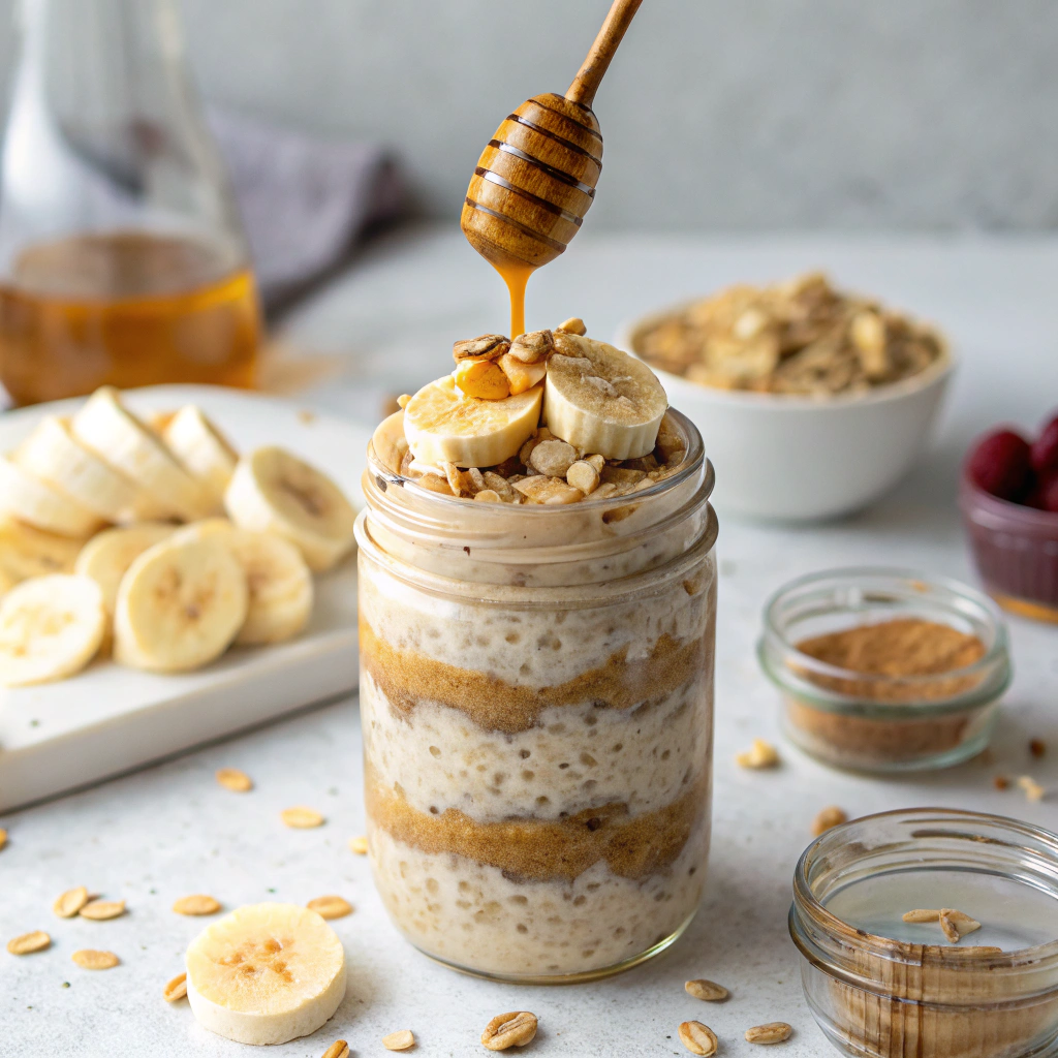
Q1. From this vantage point, how far off is the banana slice @ (266, 973) (centimeters)?
A1. 44.7

Q2. how far away is the glass jar @ (538, 721) from the camera in this shot
Measure in centimeters.
A2. 42.6

Q3. Measure the width of the banana slice @ (266, 973) from the image. Measure in centimeters.
A3. 3.4

Q4. Before I do anything, I need to know how wide the cranberry @ (1002, 465) is. Measure in centimeters.
A4. 1.8

Q5. What depth does the camera see the white bowl @ (805, 439) at (centimeters)?
A5. 62.0

Q6. Could you tell me the width of the glass jar @ (538, 721) (centimeters)?
A6. 7.4

Q7. The cranberry @ (1002, 465) is how far from the camera (centimeters)?
A7. 59.2

